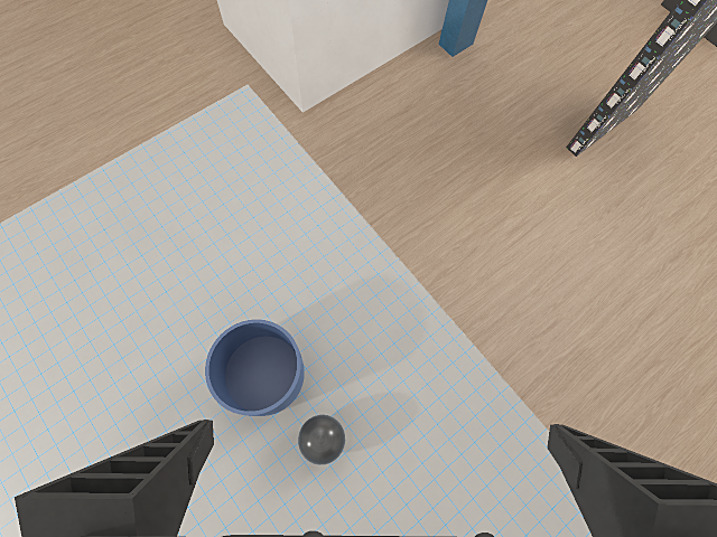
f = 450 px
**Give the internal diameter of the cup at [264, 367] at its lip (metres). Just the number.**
0.071

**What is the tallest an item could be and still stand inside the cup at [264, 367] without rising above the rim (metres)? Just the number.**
0.049

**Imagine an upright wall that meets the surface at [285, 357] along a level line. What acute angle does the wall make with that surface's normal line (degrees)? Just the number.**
0

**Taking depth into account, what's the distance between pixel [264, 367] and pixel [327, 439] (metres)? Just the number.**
0.092

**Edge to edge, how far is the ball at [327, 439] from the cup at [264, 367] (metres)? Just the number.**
0.021

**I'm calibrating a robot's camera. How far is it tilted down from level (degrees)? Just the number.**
70

